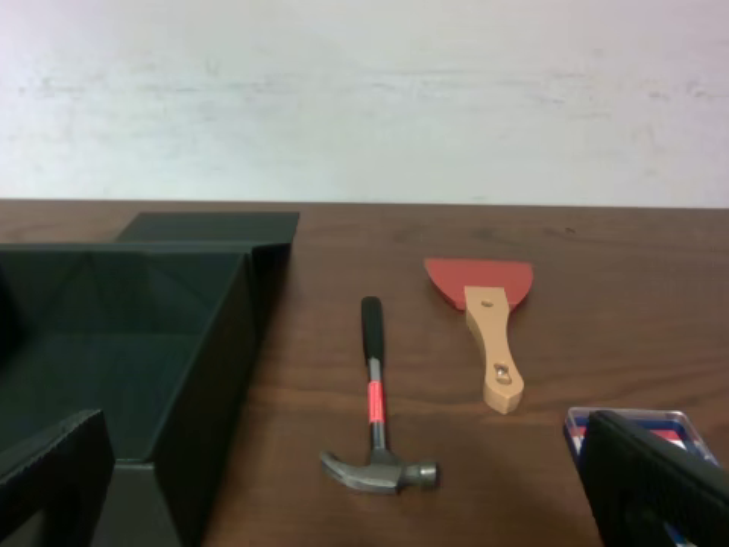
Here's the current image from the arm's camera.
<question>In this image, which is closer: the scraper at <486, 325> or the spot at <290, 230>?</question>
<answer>The scraper at <486, 325> is closer to the camera.</answer>
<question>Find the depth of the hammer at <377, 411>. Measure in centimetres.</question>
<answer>That's 31.3 cm.</answer>
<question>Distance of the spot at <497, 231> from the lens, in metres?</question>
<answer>That's 0.541 m.</answer>
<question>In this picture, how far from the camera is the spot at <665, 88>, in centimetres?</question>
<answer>Somewhere near 52.9 cm.</answer>
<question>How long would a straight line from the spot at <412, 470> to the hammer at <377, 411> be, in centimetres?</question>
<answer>Looks like 4.7 cm.</answer>
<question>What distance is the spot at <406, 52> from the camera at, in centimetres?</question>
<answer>I'd estimate 51.8 cm.</answer>
